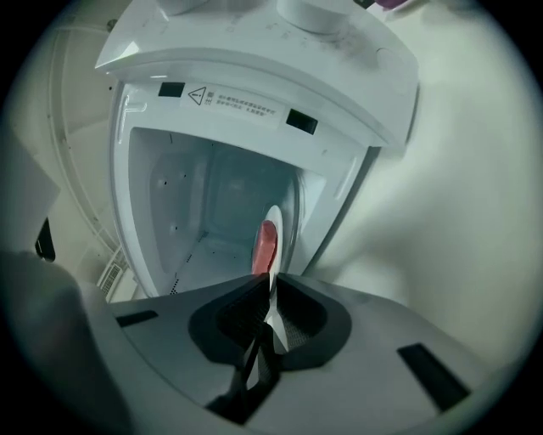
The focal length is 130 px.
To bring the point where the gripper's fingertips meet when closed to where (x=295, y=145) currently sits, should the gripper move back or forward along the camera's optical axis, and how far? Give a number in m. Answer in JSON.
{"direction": "back", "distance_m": 0.021}

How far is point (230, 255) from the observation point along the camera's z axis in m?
0.36

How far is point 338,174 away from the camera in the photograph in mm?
99

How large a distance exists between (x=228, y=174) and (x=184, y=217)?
0.15 meters

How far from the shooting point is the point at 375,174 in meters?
0.10

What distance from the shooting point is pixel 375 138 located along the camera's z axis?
0.233 ft

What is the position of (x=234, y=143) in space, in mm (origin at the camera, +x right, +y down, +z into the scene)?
(-27, -48, 81)

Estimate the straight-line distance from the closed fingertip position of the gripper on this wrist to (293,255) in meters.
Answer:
0.04

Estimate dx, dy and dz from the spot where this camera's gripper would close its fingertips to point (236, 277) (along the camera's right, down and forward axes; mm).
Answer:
(-85, 111, 188)

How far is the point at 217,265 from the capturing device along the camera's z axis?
30.9cm

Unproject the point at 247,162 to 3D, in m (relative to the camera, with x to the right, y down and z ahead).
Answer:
(-0.064, -0.126, 0.310)

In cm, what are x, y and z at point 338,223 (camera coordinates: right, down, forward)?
(7.7, 1.3, 14.0)

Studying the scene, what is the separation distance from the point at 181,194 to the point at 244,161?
0.557 ft

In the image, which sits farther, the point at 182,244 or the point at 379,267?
the point at 182,244

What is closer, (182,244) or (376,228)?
(376,228)

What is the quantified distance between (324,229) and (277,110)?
0.11 metres

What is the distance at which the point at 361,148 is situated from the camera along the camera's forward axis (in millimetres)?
89

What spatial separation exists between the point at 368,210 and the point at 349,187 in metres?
0.03

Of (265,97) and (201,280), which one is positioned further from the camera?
(201,280)

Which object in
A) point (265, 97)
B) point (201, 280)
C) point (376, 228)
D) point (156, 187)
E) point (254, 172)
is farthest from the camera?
point (254, 172)

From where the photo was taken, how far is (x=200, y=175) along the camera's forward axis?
27.2 centimetres

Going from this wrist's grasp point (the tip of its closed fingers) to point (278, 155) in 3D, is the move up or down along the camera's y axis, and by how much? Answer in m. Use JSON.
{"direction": "up", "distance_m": 0.094}

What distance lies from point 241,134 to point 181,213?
0.24m

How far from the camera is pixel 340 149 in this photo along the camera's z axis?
9.0 centimetres

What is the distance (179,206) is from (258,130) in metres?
0.24

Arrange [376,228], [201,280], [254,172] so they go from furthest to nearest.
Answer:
[254,172]
[201,280]
[376,228]

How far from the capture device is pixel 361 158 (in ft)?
0.31
